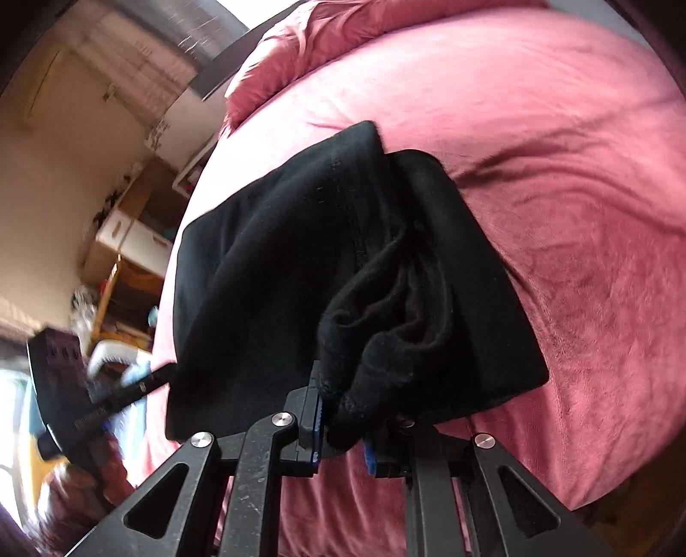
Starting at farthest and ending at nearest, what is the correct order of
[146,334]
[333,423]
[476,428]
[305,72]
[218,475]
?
[146,334] → [305,72] → [476,428] → [333,423] → [218,475]

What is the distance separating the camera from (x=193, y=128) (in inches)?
52.91

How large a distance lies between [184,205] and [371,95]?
6.803 feet

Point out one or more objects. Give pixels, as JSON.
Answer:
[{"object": "bed", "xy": [557, 171]}, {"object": "pants", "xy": [279, 256]}]

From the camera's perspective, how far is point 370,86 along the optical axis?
1.138 ft

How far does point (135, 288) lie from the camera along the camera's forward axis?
1.158 m

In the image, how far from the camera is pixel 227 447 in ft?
0.214

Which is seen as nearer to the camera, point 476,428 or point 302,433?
point 302,433

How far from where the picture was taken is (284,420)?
75 millimetres

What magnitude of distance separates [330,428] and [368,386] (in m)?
0.024

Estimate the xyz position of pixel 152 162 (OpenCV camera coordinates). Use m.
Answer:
(-1.484, -1.073, 1.496)

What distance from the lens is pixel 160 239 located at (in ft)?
4.637

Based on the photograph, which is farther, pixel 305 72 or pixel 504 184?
pixel 305 72

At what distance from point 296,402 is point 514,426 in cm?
12.0

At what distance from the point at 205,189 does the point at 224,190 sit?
203 millimetres

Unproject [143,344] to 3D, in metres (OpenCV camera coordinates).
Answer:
(-1.119, 0.267, 1.187)

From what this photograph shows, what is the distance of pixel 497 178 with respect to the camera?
0.525 feet

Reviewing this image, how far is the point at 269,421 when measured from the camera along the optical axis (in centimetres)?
7.4
